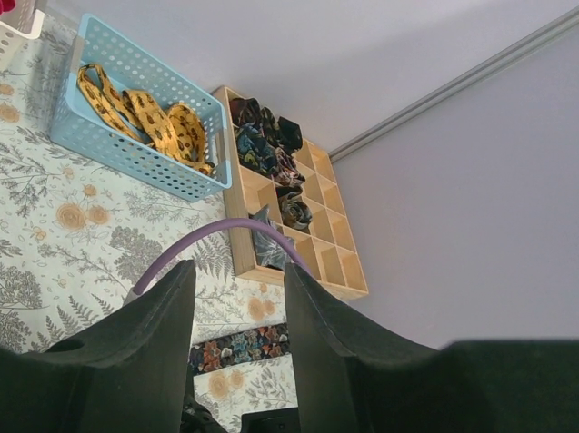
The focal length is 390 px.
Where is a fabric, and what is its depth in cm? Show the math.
Location: (260, 344)
Edge pixels: (235, 333), (242, 362)
Size in the image = sqrt((242 - 235)^2 + (362 - 333)^2) = 30 px
True size: about 5.0 cm
Distance from the camera = focal length * true size / size in the image = 390 * 5.0 / 30 = 65.0 cm
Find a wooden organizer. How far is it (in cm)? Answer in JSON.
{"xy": [326, 250], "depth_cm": 97.3}
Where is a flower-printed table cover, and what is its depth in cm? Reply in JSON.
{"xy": [14, 235], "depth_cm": 45.7}
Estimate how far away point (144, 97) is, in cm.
69.6
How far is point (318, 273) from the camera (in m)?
0.865
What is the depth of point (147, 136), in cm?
69.5
